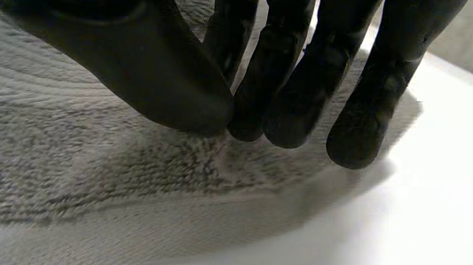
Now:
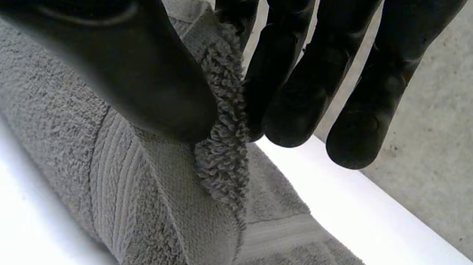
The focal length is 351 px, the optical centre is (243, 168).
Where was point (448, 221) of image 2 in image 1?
out of view
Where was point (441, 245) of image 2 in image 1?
out of view
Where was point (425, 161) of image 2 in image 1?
out of view
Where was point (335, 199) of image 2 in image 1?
out of view
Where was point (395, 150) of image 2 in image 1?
out of view
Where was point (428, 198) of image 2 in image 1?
out of view
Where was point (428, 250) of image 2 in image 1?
out of view
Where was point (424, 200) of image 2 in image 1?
out of view
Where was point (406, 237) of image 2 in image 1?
out of view
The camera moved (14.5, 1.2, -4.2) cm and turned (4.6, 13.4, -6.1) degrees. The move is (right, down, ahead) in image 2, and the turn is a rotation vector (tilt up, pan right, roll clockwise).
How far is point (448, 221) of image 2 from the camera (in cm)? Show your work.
Match in image 1: out of view, so can't triangulate
Depth ≈ 62.2 cm
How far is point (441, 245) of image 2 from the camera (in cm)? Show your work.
Match in image 1: out of view, so can't triangulate
Depth ≈ 59.3 cm
